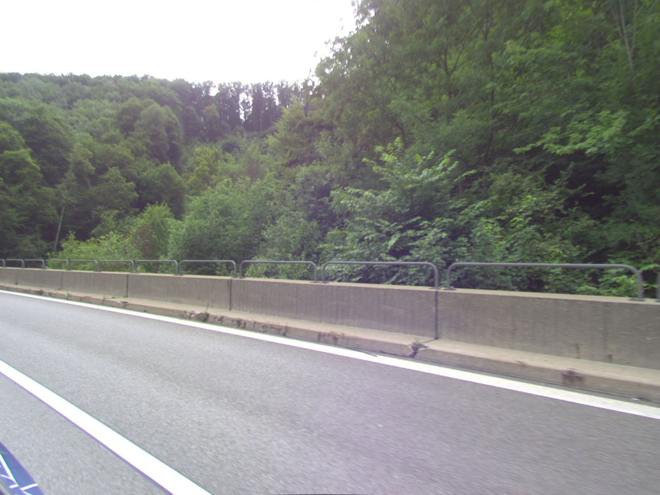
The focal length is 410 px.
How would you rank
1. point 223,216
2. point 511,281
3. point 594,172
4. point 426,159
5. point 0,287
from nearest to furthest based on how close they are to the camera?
point 511,281 → point 426,159 → point 594,172 → point 0,287 → point 223,216

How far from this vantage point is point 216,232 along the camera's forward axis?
29.7m

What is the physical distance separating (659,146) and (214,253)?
2572 centimetres

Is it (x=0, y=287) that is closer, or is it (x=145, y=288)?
(x=145, y=288)

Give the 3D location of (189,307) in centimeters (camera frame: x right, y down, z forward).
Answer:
(-351, 144, 1021)

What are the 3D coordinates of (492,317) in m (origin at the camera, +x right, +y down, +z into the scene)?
(2.17, 0.90, 5.53)

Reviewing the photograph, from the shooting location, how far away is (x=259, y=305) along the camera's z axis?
8583 mm

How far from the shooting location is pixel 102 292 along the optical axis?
13266mm

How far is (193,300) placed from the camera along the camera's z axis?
10.1 m

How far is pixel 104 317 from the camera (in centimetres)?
1005

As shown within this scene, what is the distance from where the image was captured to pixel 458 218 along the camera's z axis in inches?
514

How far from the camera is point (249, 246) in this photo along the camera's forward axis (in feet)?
98.6

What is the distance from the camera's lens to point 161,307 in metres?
10.4

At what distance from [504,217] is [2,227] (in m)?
82.7

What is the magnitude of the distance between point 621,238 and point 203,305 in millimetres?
11229

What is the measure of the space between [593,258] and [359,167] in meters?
10.2

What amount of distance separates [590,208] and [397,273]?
9.90 metres

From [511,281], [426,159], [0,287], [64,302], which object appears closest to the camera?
[511,281]

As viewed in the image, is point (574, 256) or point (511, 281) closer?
point (511, 281)

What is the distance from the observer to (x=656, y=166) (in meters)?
10.6

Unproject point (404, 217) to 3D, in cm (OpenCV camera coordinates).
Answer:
(240, -94, 1329)

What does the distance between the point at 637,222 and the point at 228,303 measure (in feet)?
39.6

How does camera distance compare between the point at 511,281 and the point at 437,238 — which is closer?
the point at 511,281
